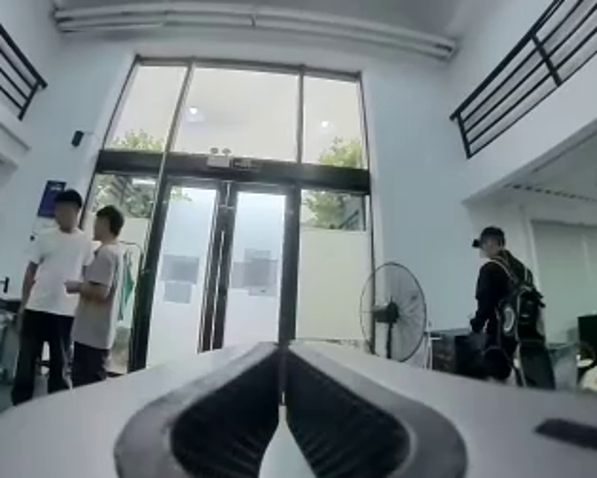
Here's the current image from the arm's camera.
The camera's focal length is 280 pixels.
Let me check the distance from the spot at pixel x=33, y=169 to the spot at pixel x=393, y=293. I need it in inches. 178.6 in.
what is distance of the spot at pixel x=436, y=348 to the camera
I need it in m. 2.508 m.
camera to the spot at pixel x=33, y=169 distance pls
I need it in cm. 275.3 cm.
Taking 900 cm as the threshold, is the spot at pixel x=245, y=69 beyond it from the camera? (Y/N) N.
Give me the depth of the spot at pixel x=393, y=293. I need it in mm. 2699 mm.
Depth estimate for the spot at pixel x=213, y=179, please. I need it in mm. 3404 mm.
